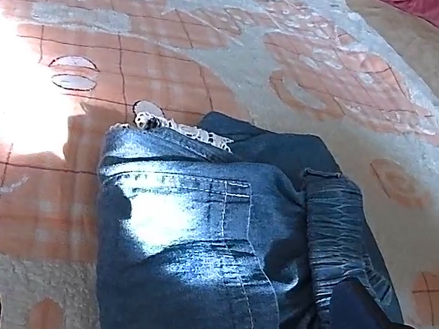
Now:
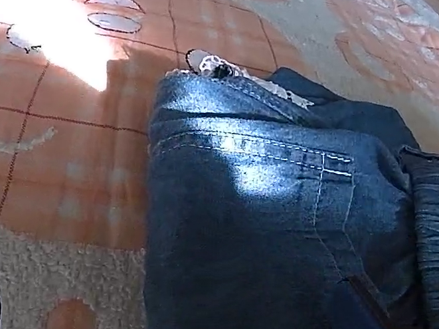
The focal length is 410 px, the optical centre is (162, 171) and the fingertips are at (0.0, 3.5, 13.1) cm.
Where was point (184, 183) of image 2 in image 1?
[120, 211]
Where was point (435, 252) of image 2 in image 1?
[323, 251]
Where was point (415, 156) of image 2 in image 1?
[314, 176]
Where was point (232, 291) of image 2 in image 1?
[154, 284]
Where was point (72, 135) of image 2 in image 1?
[42, 179]
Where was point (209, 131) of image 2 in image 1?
[138, 172]
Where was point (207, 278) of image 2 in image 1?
[139, 281]
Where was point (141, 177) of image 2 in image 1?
[94, 208]
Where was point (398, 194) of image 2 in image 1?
[294, 208]
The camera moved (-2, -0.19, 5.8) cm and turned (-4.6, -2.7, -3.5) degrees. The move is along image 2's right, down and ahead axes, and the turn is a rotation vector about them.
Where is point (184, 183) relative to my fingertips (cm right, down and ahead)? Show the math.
Match in image 1: (120, 211)
Lens distortion: small
Corrected for the turn = (120, 211) rotated by (4.6, 2.7, 3.5) degrees = (138, 176)
Disparity in x = 138 - 184 = -46 px
Pixels from centre = 138 - 162 = -24 px
Depth = (focal length * move right - pixels from centre * move ahead) / disparity = (410 * (-2) - (-24) * 5.8) / (-46) = (-820 - (-139.2)) / (-46) = -680.8 / (-46) = 14.8 cm
Right of the camera = (x - centre x) * depth / focal length = (184 - 162) * 14.8 / 410 = 0.8 cm
Down from the camera = (y - centre y) * depth / focal length = (183 - 171) * 14.8 / 410 = 0.4 cm
Offset = (right, down, depth) - fingertips = (0.8, 0.4, 14.8) - (0.0, 3.5, 13.1) = (0.8, -3.1, 1.7) cm
Would closing now pinch that exact spot? no
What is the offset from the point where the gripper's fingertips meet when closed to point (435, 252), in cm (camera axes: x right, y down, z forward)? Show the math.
Match in image 1: (323, 251)
Lens distortion: too large to triangulate
Depth ~ 13.3 cm
Right of the camera ~ 10.8 cm
Down from the camera ~ 3.2 cm
Offset = (right, down, depth) - fingertips = (10.8, 3.2, 13.3) - (0.0, 3.5, 13.1) = (10.8, -0.3, 0.2) cm
Would closing now pinch that exact spot? no
